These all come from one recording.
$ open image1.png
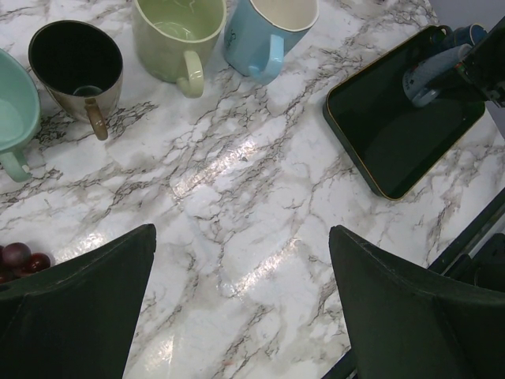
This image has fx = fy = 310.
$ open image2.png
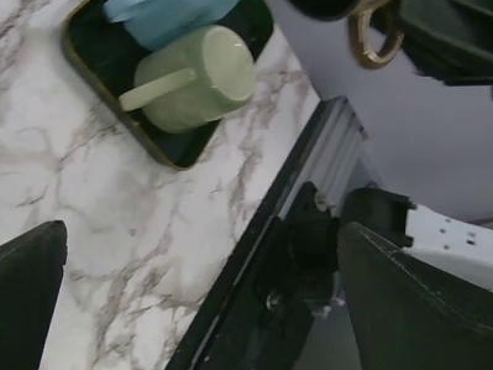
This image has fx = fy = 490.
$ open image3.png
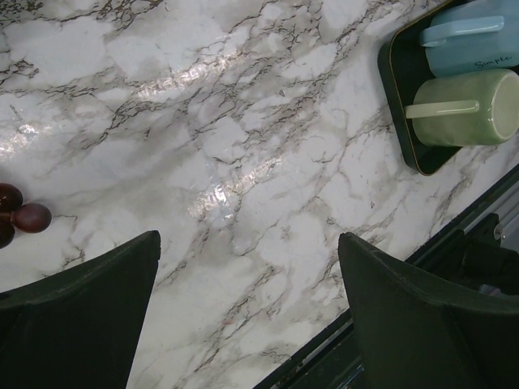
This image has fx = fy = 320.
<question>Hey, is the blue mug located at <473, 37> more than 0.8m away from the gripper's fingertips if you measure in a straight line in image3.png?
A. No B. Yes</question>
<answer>A</answer>
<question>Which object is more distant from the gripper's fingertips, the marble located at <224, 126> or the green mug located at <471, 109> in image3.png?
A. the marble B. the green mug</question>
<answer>B</answer>
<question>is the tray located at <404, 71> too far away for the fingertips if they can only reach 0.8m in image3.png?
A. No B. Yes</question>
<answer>A</answer>
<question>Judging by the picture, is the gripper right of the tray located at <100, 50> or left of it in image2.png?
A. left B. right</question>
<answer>B</answer>
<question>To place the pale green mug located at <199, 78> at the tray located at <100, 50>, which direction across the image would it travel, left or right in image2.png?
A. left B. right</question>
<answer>A</answer>
